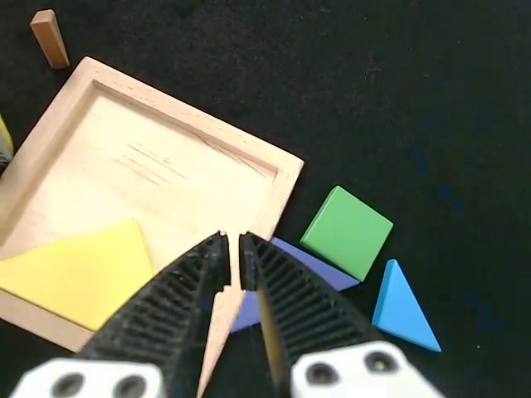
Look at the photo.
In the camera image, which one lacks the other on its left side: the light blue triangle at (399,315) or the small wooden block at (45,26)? the small wooden block
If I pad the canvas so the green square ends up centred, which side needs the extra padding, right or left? right
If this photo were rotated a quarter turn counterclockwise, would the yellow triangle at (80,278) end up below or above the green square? below
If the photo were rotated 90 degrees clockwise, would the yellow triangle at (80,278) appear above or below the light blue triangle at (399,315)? above
